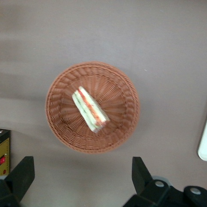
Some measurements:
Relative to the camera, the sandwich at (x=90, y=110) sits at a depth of 47.5 cm.
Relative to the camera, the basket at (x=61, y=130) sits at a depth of 55.0 cm.
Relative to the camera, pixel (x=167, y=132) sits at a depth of 59.6 cm.
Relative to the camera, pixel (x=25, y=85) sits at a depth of 55.3 cm.
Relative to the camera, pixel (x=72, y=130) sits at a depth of 57.3 cm.
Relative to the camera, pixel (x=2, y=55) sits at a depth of 53.3 cm.
